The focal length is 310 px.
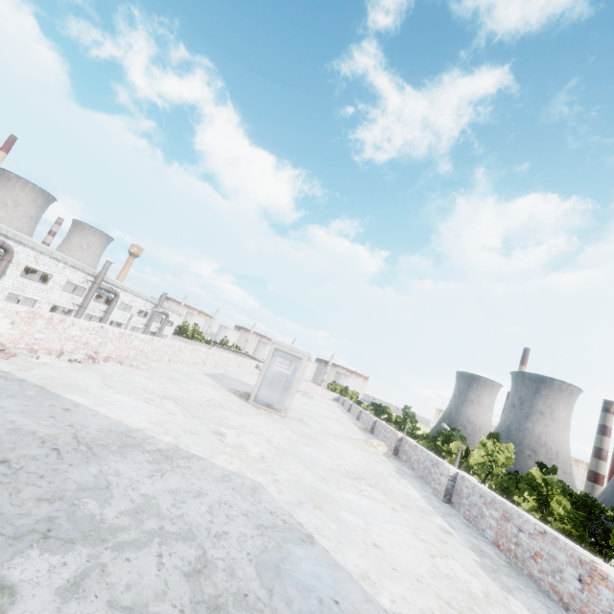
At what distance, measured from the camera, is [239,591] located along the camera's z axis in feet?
7.54

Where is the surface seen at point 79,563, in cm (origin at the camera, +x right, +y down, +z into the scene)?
(-148, 167, 200)

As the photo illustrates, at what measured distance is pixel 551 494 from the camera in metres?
26.0

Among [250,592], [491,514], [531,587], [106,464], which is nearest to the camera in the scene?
[250,592]

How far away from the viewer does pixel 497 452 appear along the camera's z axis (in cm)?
3466

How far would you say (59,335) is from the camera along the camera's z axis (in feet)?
23.0

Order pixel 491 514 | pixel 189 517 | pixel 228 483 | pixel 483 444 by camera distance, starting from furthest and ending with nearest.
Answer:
pixel 483 444, pixel 491 514, pixel 228 483, pixel 189 517

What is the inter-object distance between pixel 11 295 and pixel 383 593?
299 ft

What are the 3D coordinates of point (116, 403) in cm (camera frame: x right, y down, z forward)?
(-326, 165, 526)

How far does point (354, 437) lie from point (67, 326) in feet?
33.4

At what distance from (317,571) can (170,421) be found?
360 cm

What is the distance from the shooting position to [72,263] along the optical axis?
97.3 ft

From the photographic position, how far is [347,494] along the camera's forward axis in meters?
5.38

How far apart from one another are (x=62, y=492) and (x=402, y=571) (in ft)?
11.9

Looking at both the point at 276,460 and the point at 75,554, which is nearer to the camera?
the point at 75,554

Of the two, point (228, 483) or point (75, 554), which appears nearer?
point (75, 554)

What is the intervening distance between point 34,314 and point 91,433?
12.9 feet

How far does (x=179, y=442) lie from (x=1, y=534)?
275 cm

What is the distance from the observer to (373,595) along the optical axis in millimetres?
2891

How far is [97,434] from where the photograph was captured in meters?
3.88

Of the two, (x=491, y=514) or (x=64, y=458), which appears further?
(x=491, y=514)

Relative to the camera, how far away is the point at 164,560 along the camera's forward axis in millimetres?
2303

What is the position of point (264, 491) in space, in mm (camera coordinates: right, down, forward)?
(-578, 2500, 4156)
